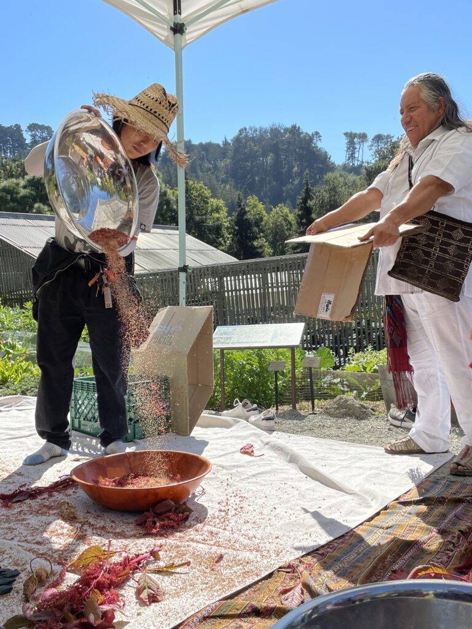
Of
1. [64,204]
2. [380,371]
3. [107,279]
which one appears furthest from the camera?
[380,371]

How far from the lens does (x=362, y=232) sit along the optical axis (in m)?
2.54

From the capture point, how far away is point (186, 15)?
4.33 meters

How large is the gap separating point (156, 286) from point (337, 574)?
272 inches

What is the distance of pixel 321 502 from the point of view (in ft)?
7.82

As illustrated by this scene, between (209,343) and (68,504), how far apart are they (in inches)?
63.3

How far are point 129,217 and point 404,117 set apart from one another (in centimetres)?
128

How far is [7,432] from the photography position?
3525 mm

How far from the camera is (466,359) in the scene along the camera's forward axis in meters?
2.53

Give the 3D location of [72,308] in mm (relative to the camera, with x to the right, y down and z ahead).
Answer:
(-793, -28, 2920)

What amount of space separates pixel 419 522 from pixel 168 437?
1712 millimetres

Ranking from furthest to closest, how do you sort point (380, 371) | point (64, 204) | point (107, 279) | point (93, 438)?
point (380, 371)
point (93, 438)
point (107, 279)
point (64, 204)

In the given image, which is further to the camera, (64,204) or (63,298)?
(63,298)

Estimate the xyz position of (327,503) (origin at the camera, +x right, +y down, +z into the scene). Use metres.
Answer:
(0.36, 0.74, 2.37)

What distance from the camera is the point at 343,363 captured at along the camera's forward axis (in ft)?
22.5

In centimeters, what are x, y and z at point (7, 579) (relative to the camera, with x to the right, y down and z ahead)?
(-63, 73, 165)

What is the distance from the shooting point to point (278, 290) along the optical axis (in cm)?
719

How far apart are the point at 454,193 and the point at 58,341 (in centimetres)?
192

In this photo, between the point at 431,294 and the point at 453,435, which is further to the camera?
the point at 453,435

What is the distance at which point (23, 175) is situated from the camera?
34.8 meters

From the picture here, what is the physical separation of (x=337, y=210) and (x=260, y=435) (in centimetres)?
130

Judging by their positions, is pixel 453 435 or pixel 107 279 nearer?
pixel 107 279

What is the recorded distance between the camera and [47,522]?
2.17 m
